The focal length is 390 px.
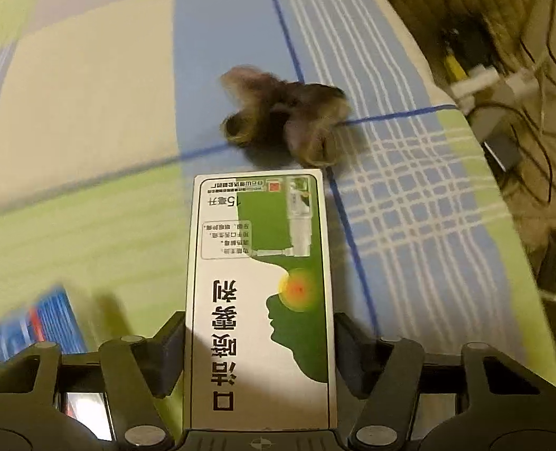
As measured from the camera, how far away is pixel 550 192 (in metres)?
0.51

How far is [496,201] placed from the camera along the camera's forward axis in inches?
7.48

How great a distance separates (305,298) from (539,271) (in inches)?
14.58

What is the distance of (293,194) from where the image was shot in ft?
0.47

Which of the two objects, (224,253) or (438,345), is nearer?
(224,253)

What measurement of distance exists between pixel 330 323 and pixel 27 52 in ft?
1.01

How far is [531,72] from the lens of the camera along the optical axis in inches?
16.84

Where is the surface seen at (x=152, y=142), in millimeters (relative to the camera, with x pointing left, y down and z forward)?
(70, -47, 211)

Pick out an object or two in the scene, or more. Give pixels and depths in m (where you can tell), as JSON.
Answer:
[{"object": "brown furry hair tie", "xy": [288, 121]}, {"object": "cloth", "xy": [76, 99], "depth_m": 0.227}, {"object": "tall green-and-white box", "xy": [261, 284], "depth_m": 0.127}]

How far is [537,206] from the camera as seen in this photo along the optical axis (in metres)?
0.50

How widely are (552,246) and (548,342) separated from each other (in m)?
0.23

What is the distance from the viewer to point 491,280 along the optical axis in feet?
0.57

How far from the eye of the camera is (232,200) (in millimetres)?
141

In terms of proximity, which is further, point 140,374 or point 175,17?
point 175,17

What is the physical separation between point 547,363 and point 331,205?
0.14 metres

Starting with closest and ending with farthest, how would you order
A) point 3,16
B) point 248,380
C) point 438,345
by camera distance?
point 248,380 < point 438,345 < point 3,16

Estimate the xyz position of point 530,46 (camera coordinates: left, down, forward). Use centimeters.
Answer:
(-48.2, -33.7, 58.1)

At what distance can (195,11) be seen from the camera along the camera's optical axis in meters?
0.25
